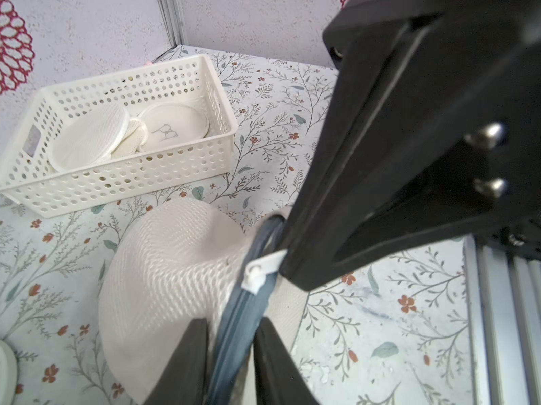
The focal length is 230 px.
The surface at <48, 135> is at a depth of thirty-five centimetres.
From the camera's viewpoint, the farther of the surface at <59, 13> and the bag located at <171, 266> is the surface at <59, 13>.
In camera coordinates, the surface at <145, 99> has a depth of forty-six centimetres.
